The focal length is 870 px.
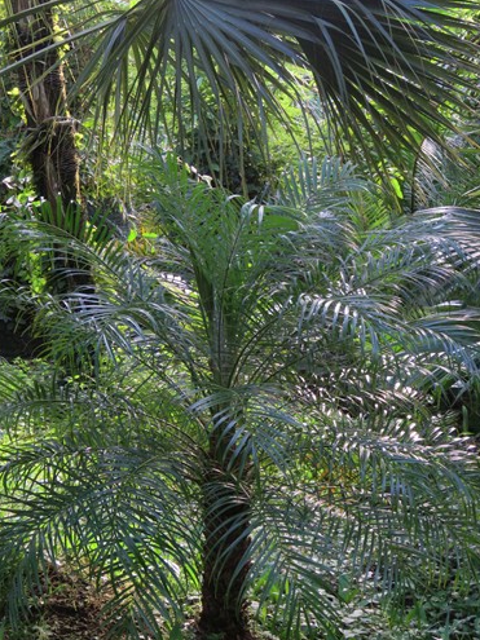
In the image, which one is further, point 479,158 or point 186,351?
point 479,158

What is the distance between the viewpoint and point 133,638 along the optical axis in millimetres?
2804

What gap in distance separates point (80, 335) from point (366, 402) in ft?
3.86

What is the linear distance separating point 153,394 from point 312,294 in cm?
76

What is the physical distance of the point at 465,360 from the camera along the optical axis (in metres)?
3.26

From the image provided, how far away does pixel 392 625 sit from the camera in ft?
11.5

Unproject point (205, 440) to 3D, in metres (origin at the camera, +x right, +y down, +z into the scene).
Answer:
(-0.14, 0.48, 3.46)

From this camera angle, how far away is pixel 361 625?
3707 mm

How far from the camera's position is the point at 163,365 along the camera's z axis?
3630 millimetres

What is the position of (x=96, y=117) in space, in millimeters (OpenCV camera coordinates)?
(-522, -739, 3136)

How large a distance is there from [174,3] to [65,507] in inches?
69.4

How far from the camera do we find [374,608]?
3931 mm

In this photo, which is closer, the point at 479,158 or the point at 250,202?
the point at 250,202

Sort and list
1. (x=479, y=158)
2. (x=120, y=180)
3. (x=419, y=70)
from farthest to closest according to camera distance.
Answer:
(x=479, y=158)
(x=120, y=180)
(x=419, y=70)

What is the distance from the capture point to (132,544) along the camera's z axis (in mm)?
2715

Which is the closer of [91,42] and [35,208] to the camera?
[91,42]

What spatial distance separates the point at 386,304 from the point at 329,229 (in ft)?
1.43

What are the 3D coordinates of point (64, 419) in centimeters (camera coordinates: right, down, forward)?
(-70, 40, 348)

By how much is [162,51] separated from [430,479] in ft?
6.02

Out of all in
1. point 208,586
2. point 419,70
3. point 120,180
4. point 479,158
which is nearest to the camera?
point 419,70

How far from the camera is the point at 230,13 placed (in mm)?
2783

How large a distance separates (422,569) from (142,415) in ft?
3.99

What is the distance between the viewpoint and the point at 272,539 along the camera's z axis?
9.53 ft
